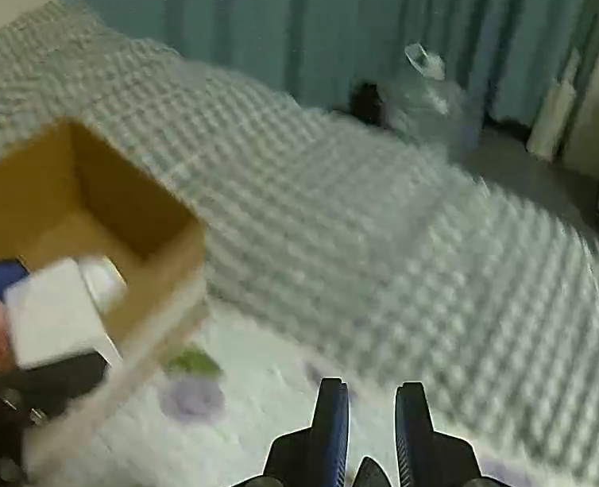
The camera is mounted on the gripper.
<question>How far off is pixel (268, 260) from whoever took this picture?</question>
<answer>42 cm.</answer>
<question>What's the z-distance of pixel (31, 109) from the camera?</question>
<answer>57 cm.</answer>
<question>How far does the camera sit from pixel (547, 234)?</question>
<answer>44 cm.</answer>
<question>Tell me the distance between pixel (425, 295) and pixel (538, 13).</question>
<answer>189 cm.</answer>
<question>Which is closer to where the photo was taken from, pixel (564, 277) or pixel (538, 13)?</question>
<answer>Pixel (564, 277).</answer>
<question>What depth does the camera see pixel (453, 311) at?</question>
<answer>37 cm.</answer>
